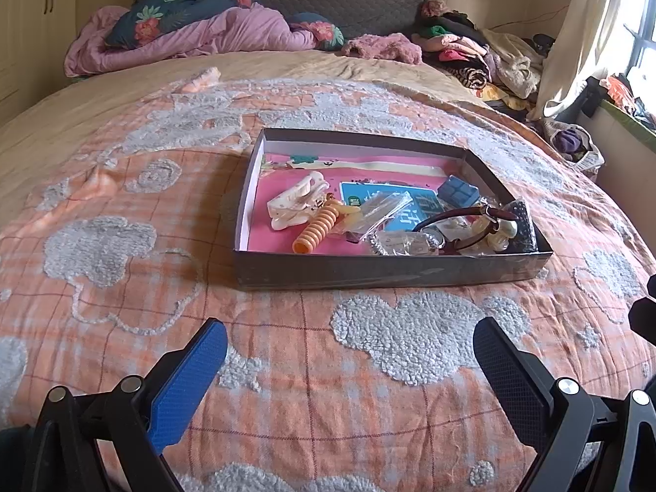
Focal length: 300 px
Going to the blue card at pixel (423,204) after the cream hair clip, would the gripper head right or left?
Right
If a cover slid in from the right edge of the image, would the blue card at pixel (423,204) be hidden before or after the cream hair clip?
Before
